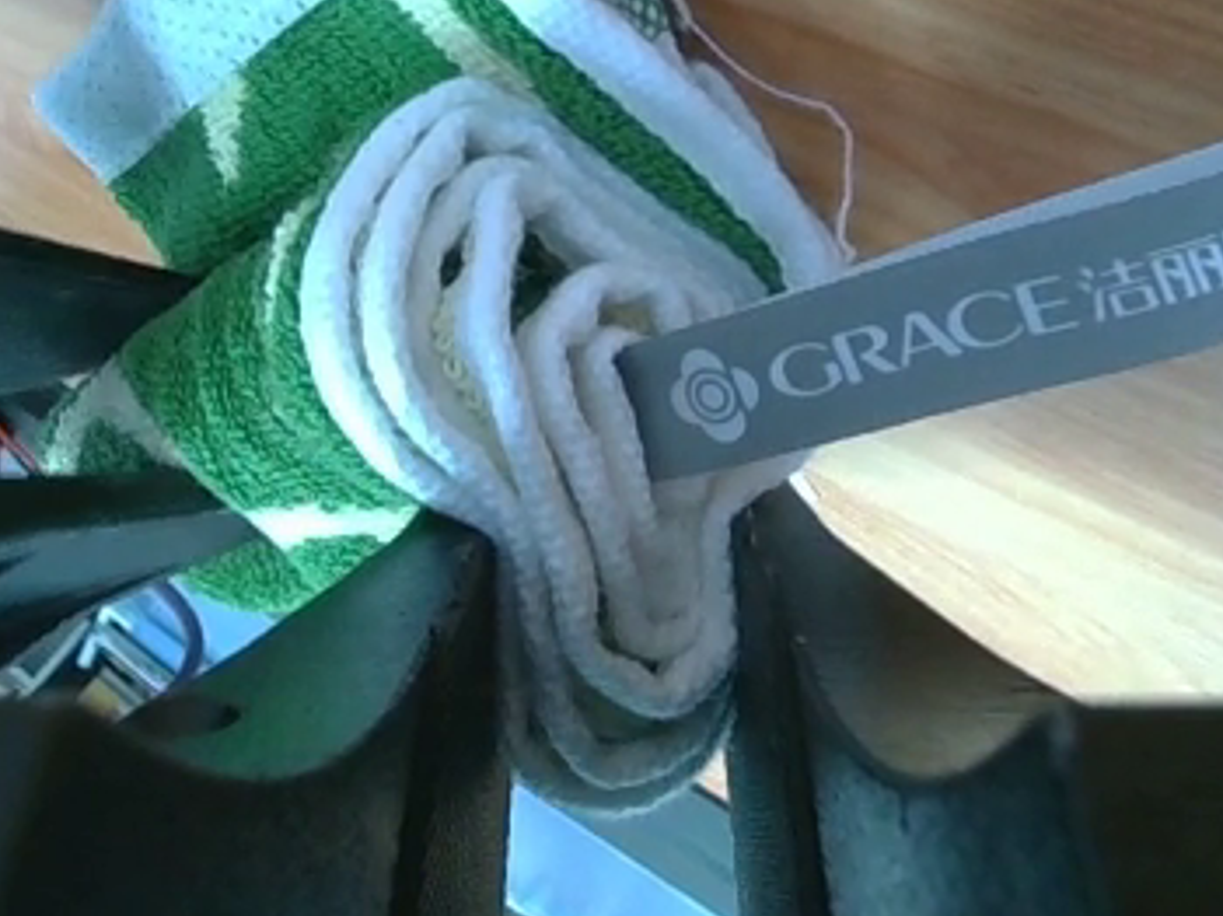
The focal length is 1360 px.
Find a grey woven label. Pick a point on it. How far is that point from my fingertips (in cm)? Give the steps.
Where the fingertips would meet: pixel (624, 456), depth ≈ 14.9 cm
Grey woven label: pixel (1182, 256), depth ≈ 9.6 cm
Forward = object depth - fingertip depth = 9.6 - 14.9 = -5.3 cm
Right of the fingertips ≈ 4.0 cm
Down from the fingertips ≈ -2.1 cm
Total distance = √(forward² + right² + down²) = √((-5.3)² + 4.0² + (-2.1)²) = 7.0 cm
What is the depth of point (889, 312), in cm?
10.4
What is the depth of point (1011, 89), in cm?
10.5
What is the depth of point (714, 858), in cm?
38.4
